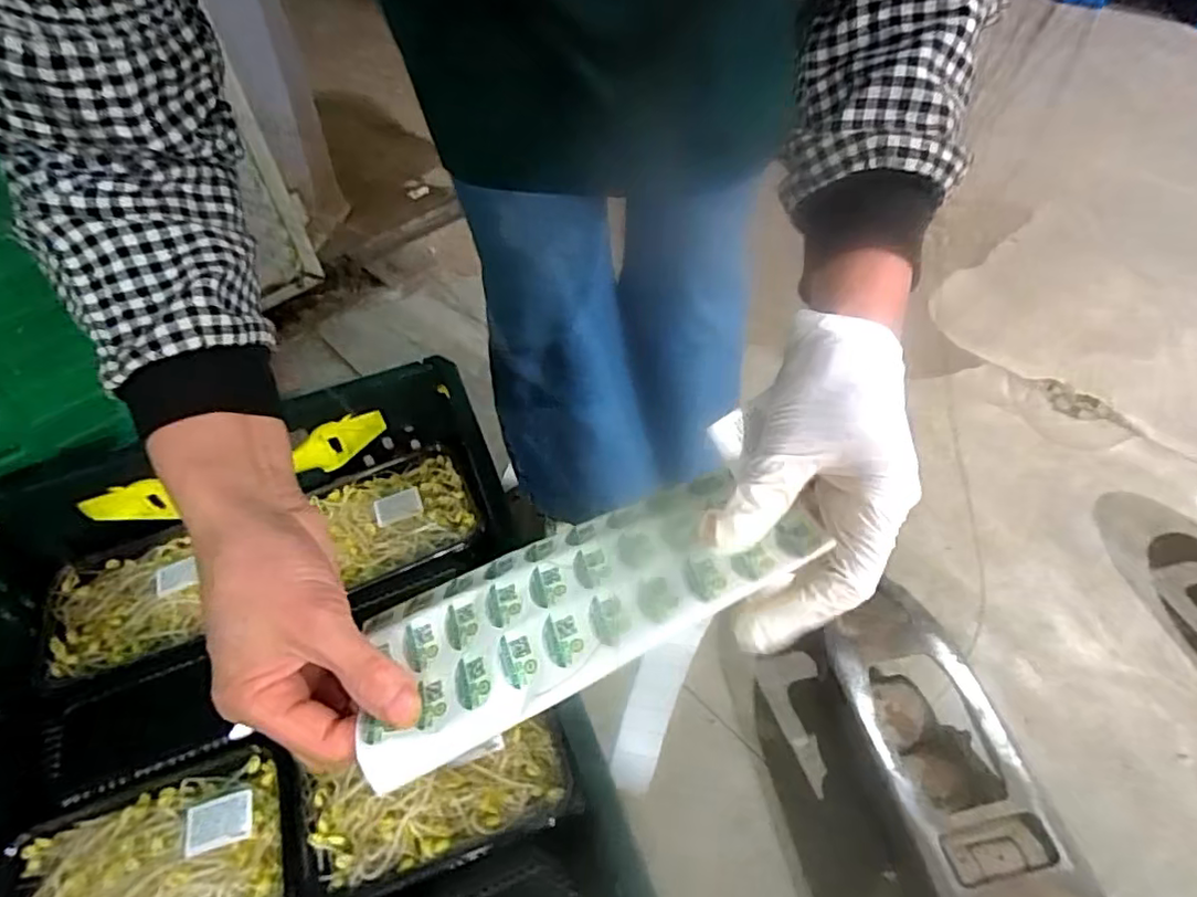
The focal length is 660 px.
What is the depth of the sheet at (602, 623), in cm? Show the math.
Endpoints: (355, 749), (804, 505)
True size ≈ 22.4 cm
Apparent size = √((804 - 355)² + (749 - 505)²) = 511 px
Distance from the camera = focal length · true size / apparent size = 660 · 22.4 / 511 = 28.9 cm
